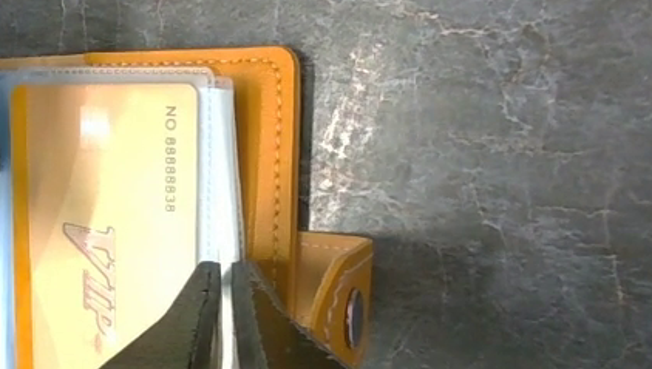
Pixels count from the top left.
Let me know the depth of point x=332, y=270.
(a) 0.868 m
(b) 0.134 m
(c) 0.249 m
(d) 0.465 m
b
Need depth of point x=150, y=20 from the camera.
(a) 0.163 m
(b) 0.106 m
a
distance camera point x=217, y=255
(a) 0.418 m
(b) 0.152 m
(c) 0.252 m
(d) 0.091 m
b
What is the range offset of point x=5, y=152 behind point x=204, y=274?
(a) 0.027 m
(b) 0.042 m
b
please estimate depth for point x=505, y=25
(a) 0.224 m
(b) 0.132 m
b
